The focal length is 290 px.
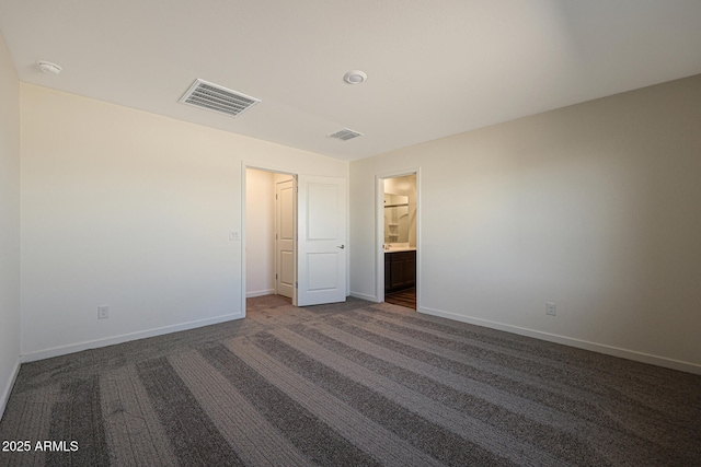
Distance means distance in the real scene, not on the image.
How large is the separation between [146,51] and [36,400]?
259cm

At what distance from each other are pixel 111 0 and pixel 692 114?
435 cm

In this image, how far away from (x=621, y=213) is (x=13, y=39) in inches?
200

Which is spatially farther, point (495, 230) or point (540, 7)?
point (495, 230)

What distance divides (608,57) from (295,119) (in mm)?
2850

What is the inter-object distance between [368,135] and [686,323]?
3670 millimetres

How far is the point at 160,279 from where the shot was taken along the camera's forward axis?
10.9 feet

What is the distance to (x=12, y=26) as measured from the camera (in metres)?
1.87

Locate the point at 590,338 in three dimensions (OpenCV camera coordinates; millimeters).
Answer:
(2429, 1062, 2912)

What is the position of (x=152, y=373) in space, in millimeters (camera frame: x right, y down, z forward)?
(-1658, 1176, 2418)

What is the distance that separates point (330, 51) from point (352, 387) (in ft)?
8.30

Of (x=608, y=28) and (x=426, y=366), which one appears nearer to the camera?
(x=608, y=28)

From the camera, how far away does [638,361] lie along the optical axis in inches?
105

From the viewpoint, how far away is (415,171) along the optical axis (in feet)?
14.4

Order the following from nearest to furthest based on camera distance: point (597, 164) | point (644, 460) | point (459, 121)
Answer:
point (644, 460)
point (597, 164)
point (459, 121)

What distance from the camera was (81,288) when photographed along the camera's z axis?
285 centimetres

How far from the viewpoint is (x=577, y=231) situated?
117 inches

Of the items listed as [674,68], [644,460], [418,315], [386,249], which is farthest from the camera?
[386,249]

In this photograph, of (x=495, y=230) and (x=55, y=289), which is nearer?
(x=55, y=289)

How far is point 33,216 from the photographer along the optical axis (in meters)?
2.62

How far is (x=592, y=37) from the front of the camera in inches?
76.3

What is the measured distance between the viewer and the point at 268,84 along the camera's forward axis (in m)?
2.58

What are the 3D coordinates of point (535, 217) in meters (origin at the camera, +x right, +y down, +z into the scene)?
(2.09, -0.19, 3.26)
